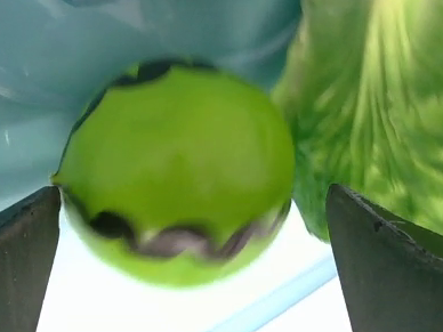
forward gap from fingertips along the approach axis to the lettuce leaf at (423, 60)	1.5 in
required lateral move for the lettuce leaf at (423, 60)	right
